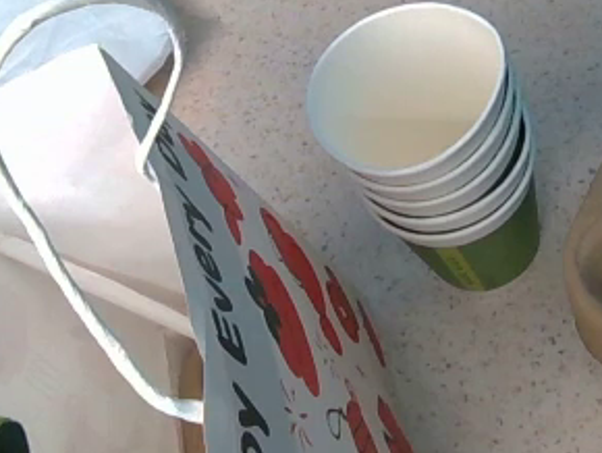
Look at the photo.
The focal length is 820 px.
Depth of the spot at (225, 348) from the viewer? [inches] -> 8.9 in from the camera.
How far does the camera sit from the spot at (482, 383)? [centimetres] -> Roughly 44.9 cm.
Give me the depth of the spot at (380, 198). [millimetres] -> That's 355 mm.
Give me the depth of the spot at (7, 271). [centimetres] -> That's 36.8 cm.
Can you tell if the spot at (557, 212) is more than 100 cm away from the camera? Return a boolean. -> False
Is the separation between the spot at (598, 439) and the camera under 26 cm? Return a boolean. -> False
